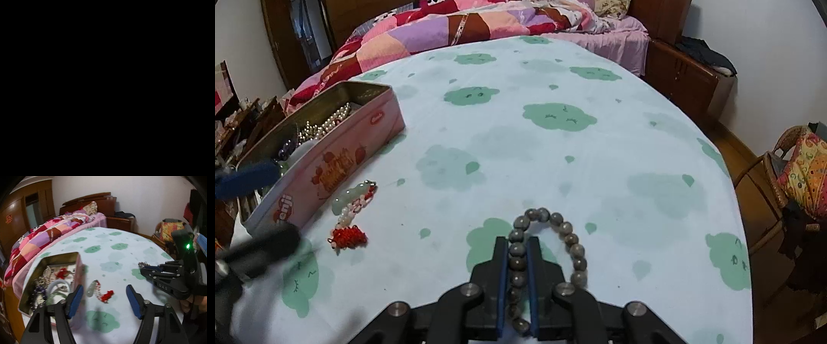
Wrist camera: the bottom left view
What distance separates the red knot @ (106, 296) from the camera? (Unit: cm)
16.1 cm

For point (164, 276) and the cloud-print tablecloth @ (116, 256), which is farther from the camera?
The cloud-print tablecloth @ (116, 256)

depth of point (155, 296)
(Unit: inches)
5.8 in

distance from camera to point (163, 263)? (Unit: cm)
21.5 cm

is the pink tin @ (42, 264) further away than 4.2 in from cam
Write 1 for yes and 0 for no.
1

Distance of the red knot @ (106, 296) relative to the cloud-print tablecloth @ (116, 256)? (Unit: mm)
146 mm

